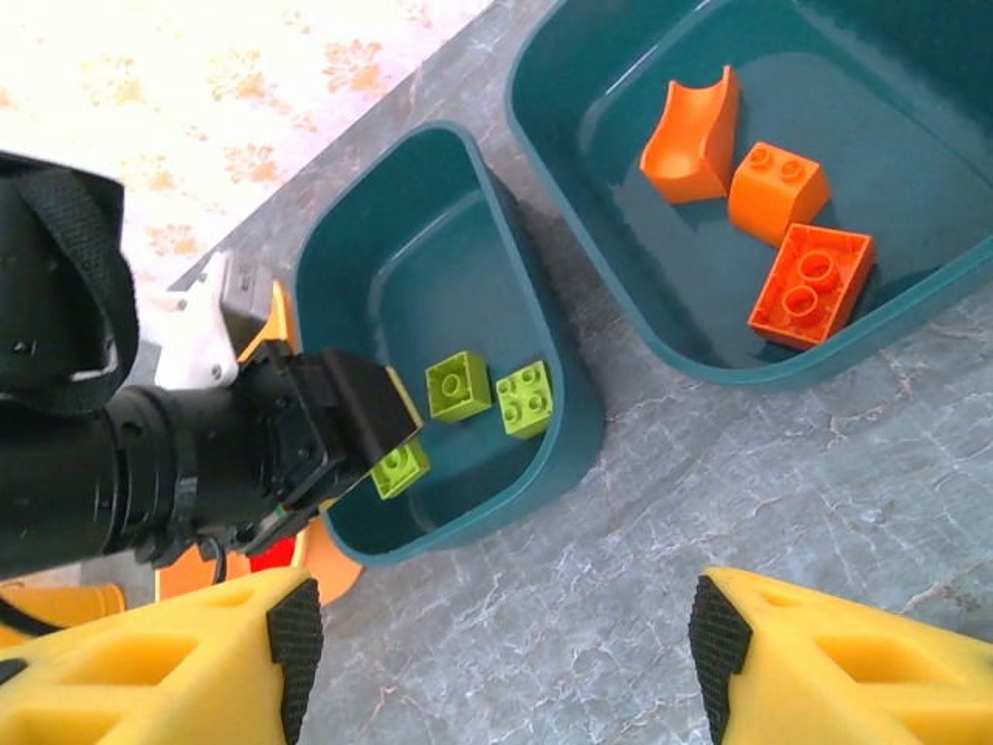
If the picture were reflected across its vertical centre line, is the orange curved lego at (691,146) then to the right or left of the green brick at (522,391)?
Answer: left
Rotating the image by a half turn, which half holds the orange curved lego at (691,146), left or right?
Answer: left
